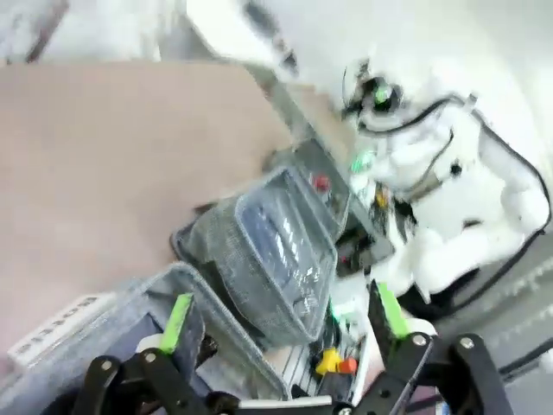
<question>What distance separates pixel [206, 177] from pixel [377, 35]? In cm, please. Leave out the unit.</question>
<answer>289.2</answer>
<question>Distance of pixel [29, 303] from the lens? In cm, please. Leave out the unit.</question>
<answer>22.4</answer>
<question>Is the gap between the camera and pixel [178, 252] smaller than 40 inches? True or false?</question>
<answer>True.</answer>
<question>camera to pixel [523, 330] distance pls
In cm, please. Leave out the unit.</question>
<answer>216.3</answer>
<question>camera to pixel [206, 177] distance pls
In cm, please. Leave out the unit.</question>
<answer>55.1</answer>
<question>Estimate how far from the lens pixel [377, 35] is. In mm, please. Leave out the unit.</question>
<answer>2634</answer>
